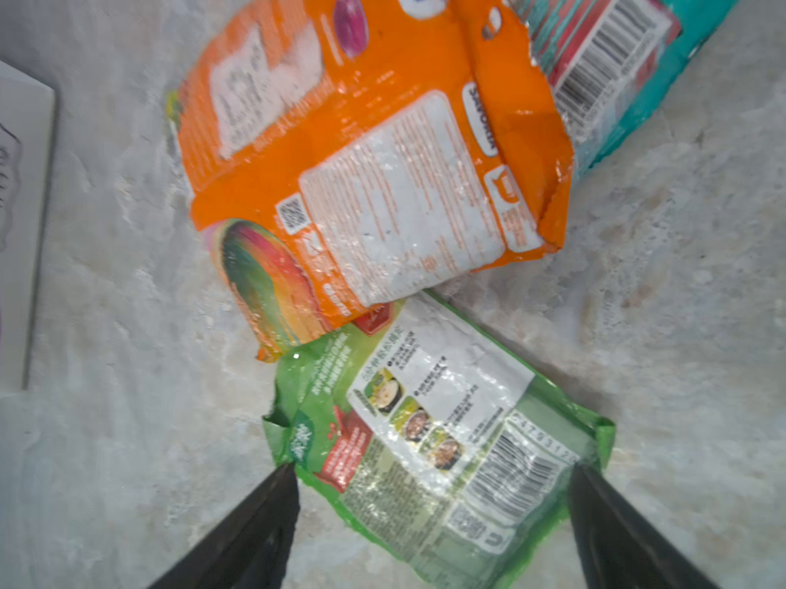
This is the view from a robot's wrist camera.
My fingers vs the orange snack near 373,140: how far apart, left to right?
1.0 inches left
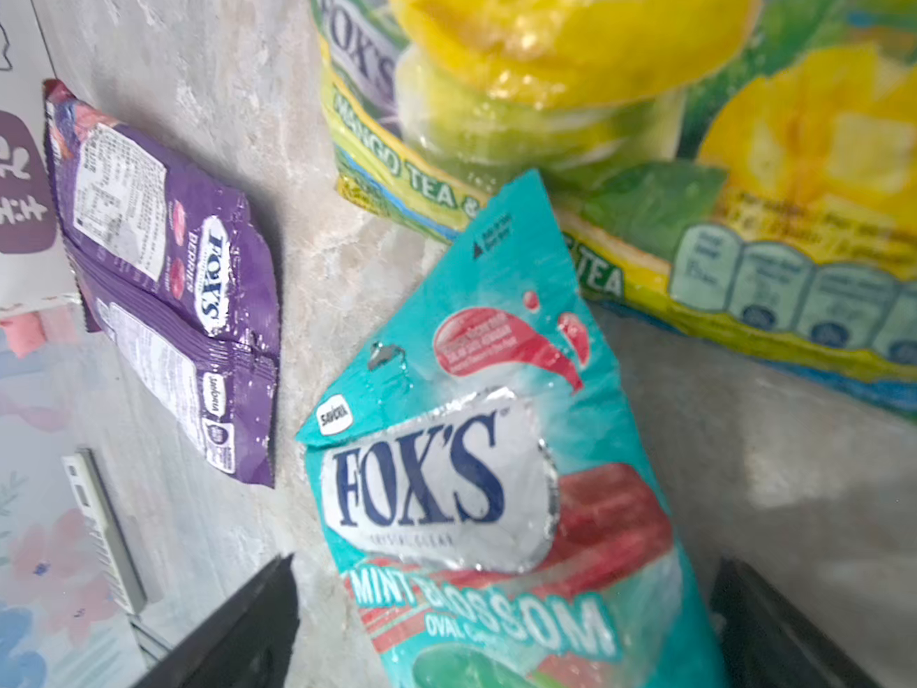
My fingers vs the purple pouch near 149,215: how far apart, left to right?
6.3 inches left
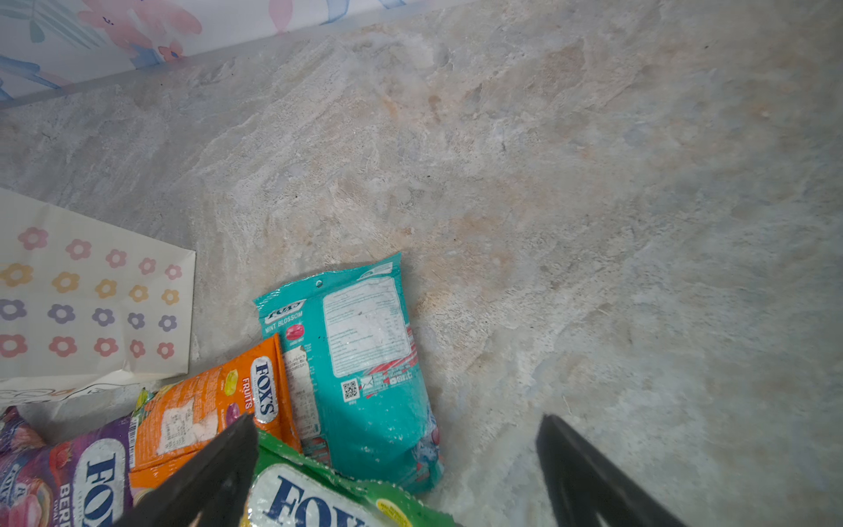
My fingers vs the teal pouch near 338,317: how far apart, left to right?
2.0 inches left
